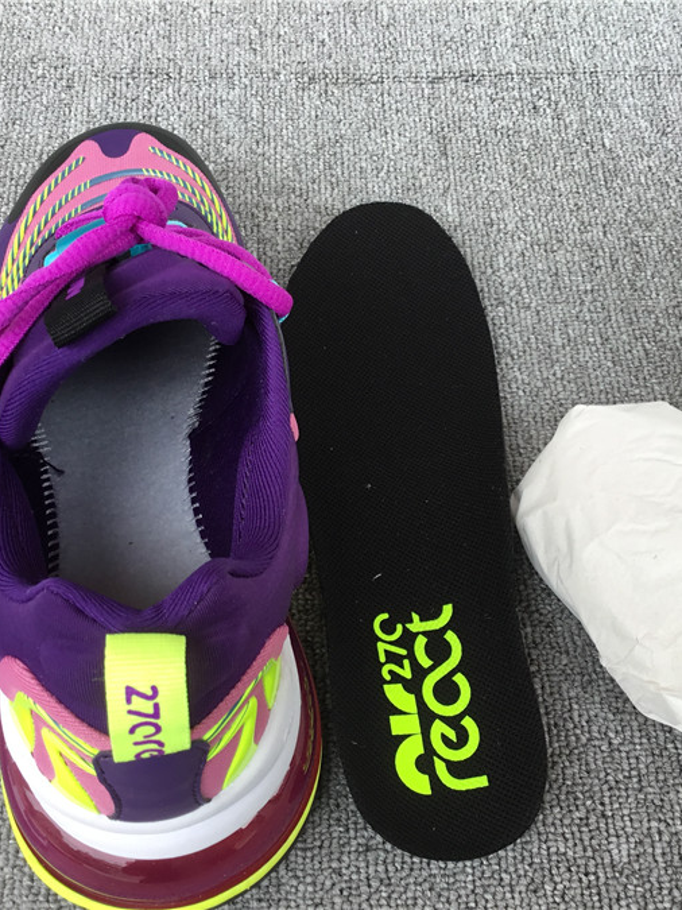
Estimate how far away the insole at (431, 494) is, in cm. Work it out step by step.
Edge pixels: (370, 204), (455, 861)
Physical size ≈ 22.2 cm
Size in the image = √((455 − 370)² + (861 − 204)²) = 662 px
Focal length ≈ 1090 px
Depth = focal length × physical size / size in the image = 1090 × 22.2 / 662 = 36.6 cm
